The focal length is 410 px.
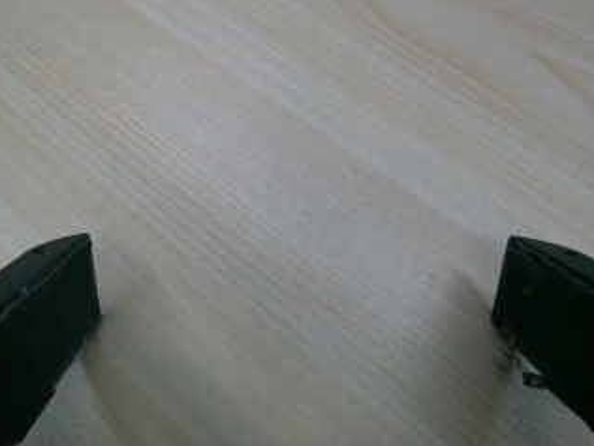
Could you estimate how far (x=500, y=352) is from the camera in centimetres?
10.1

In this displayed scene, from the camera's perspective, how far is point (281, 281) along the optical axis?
0.338 ft

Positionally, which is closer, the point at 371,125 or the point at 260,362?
the point at 260,362

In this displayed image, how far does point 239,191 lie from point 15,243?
61mm

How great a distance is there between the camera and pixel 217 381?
3.64 inches

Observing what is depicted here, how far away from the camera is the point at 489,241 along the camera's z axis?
0.11 m

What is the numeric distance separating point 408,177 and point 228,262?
0.06 metres

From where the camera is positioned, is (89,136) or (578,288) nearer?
(578,288)

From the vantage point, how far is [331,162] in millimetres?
118

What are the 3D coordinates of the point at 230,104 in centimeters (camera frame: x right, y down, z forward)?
(-2.1, -3.6, 12.3)

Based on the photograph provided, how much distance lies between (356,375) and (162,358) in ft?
0.15

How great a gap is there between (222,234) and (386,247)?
0.04 metres

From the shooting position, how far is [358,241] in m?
0.11

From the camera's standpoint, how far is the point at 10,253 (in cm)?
9.9

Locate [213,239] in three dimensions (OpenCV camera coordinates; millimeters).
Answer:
(-22, 4, 106)

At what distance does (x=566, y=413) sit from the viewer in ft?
0.32

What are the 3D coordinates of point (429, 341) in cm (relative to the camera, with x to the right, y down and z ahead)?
(3.1, 2.8, 10.1)

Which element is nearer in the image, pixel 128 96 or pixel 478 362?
pixel 478 362

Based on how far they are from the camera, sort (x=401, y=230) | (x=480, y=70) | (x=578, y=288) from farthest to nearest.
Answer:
(x=480, y=70) → (x=401, y=230) → (x=578, y=288)

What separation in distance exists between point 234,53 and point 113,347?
9.5cm

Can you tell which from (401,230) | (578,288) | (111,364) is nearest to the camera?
(578,288)

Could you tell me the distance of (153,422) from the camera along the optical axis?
8.8cm
